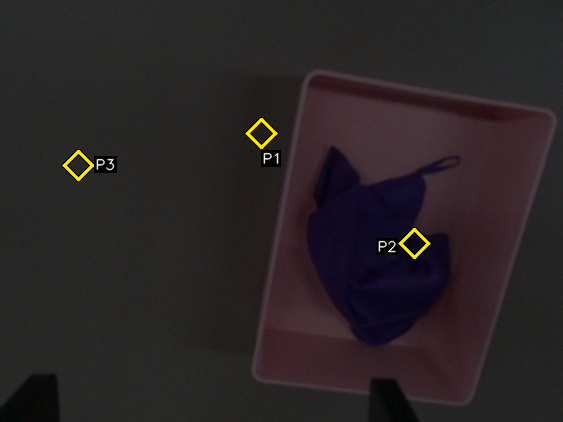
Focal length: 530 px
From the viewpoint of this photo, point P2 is 61.6 cm away.
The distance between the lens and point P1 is 57.9 cm.
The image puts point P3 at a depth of 57.2 cm.
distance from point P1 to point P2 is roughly 21.7 cm
